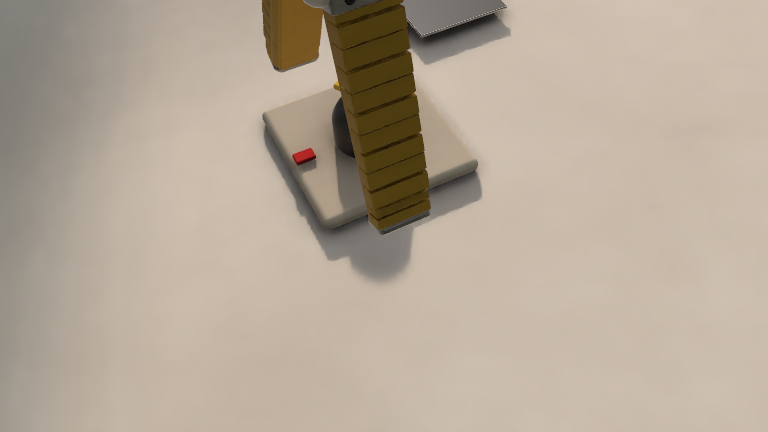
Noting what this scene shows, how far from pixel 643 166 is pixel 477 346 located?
20.6 cm

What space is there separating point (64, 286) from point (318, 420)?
20.6 centimetres

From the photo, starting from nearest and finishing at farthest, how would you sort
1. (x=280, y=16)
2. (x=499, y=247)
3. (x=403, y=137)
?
(x=403, y=137) < (x=280, y=16) < (x=499, y=247)

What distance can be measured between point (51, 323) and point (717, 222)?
47.2 cm

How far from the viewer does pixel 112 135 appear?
23.24 inches

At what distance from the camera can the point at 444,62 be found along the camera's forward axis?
2.088 feet

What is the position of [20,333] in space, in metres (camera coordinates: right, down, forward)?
(-0.242, 0.078, 0.483)

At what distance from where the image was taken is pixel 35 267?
51.4 cm

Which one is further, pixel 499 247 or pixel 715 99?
pixel 715 99

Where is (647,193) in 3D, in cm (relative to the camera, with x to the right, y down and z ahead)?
(19.8, -1.7, 54.5)

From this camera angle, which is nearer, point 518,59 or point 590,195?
point 590,195

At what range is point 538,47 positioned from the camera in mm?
646

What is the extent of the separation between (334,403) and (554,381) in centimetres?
13.8

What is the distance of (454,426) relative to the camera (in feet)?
1.443

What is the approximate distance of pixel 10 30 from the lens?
0.673 metres

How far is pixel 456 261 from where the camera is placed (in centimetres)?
51.1

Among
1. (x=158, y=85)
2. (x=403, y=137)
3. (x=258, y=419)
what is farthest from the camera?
(x=158, y=85)

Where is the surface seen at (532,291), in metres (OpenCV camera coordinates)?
(0.101, 0.052, 0.496)

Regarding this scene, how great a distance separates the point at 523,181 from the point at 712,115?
0.574 feet

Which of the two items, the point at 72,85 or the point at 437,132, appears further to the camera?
the point at 72,85

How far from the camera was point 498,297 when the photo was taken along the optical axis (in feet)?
1.618

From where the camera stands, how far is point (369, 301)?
49.3cm

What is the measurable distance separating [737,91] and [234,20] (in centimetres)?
44.7
